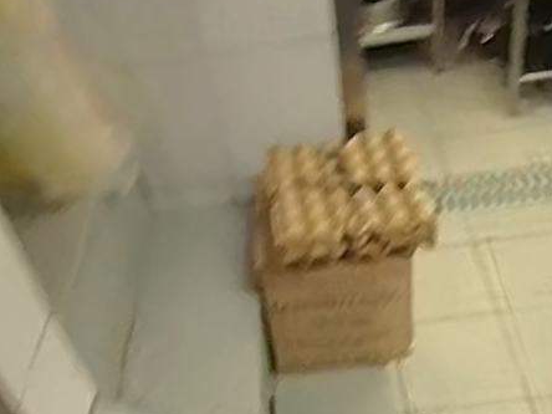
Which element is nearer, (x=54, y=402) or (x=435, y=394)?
(x=54, y=402)

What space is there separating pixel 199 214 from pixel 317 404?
1.581 ft

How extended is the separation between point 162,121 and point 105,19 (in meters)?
0.219

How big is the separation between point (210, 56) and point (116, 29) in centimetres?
21.3

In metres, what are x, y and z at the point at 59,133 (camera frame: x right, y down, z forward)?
(-0.368, -0.121, 1.218)

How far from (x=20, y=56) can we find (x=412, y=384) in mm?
1199

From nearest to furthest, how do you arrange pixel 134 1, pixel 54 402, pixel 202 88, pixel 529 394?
pixel 54 402 < pixel 134 1 < pixel 202 88 < pixel 529 394

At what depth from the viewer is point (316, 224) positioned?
1282 millimetres

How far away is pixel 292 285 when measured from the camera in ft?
4.337

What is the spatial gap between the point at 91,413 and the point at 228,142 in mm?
723

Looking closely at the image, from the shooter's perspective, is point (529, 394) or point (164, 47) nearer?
point (164, 47)

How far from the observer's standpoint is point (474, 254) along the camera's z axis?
2.099 meters

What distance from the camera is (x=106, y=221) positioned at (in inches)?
53.40

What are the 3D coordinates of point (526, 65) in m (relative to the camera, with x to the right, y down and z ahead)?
(0.930, -0.519, 2.659)

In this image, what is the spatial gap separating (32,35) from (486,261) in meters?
1.444

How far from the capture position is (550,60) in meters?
2.632

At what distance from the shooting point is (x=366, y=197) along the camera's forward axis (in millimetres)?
1306

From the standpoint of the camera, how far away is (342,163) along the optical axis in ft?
4.590

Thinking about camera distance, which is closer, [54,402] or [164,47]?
[54,402]

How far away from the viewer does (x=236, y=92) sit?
146.0 centimetres

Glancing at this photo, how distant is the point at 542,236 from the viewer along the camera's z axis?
6.900 ft

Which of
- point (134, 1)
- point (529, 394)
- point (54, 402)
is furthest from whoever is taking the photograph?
point (529, 394)

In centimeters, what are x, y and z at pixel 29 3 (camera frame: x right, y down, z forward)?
(-37.7, -30.8, 111.8)
